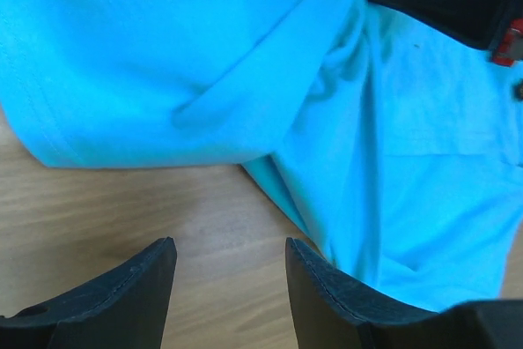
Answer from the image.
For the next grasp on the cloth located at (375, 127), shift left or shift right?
It's right for the cloth located at (375, 127).
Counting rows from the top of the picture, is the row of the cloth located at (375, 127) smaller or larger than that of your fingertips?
The row number is smaller for the cloth located at (375, 127).
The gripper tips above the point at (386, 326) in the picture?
Yes.
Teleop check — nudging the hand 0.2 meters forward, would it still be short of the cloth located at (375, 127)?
no
